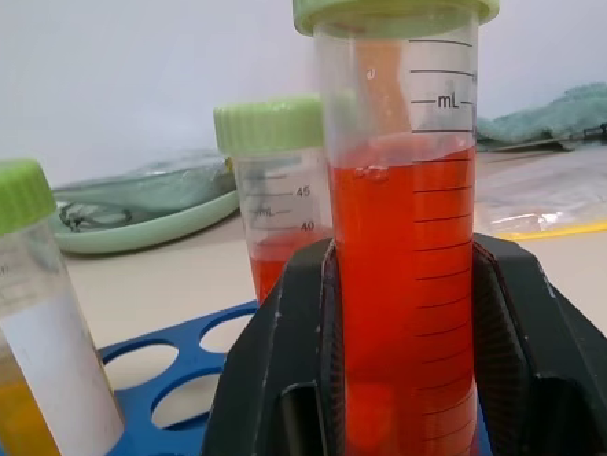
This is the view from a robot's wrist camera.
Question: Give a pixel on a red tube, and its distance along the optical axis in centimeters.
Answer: (398, 269), 9 centimetres

